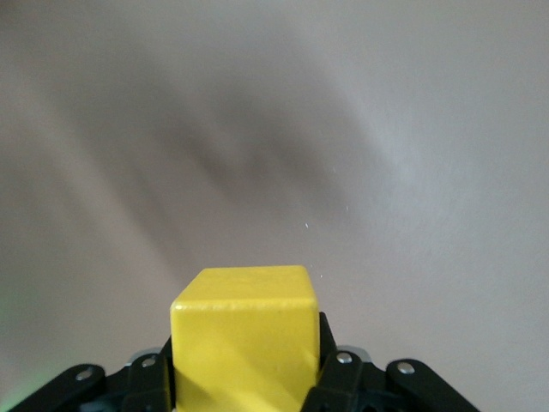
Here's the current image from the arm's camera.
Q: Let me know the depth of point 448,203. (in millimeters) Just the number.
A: 327
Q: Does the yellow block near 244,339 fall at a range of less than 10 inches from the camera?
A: yes
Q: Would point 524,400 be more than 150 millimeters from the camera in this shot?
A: yes
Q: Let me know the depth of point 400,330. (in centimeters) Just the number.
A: 36
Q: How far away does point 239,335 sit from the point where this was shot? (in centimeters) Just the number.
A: 11
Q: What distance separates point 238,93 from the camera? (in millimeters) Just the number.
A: 352
